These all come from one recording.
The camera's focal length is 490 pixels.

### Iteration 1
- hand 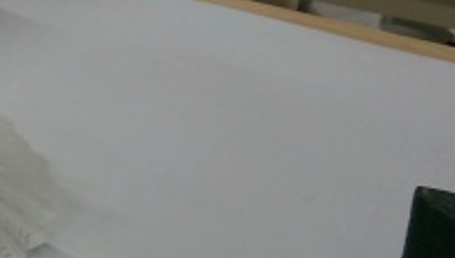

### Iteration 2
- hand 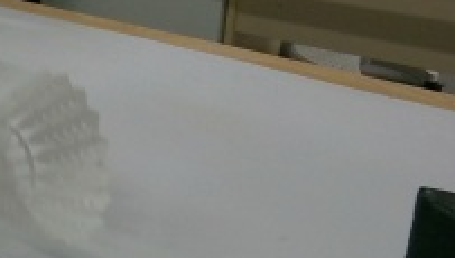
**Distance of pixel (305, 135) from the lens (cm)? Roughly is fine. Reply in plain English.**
About 35 centimetres.

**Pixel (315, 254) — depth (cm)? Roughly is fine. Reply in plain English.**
Looks like 24 centimetres.

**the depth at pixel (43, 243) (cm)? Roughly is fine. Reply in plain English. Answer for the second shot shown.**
Looks like 22 centimetres.

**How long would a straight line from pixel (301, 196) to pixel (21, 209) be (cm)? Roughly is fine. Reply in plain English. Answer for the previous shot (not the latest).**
Close to 13 centimetres.

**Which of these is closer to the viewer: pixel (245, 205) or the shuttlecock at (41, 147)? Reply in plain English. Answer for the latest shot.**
The shuttlecock at (41, 147) is closer.

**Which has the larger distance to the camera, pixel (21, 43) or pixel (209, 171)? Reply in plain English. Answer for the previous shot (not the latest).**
Pixel (21, 43) is farther.

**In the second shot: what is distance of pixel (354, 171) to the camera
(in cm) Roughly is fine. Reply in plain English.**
Its depth is about 31 centimetres.

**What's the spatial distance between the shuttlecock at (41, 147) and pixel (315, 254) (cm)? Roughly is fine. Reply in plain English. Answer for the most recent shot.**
The distance is about 14 centimetres.

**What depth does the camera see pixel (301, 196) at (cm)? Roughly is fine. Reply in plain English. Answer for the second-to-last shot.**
Its depth is about 25 centimetres.

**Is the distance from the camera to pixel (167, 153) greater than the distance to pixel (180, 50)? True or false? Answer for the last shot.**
false

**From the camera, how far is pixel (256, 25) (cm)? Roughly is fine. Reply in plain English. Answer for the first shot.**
I'd say 44 centimetres.

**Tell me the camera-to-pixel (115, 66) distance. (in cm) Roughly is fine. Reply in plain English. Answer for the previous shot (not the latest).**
Looks like 35 centimetres.

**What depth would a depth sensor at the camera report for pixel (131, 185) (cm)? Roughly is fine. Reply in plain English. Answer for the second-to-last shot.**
The depth is 24 centimetres.

